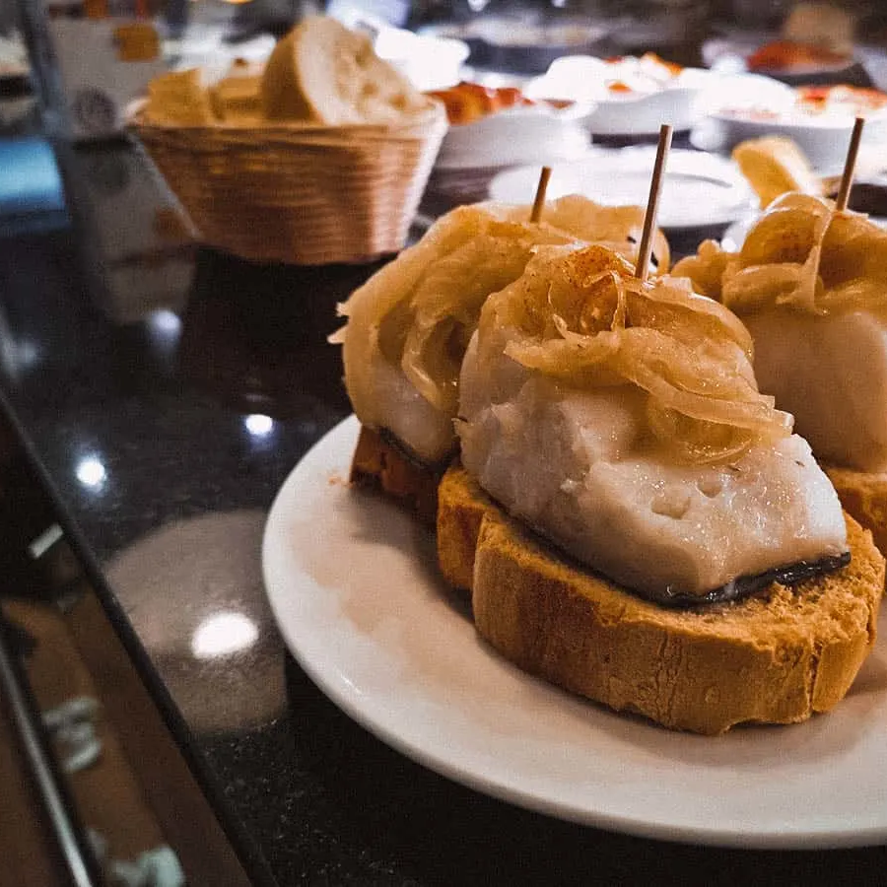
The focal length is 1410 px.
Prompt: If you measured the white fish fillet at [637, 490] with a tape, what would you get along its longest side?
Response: 8.0 cm

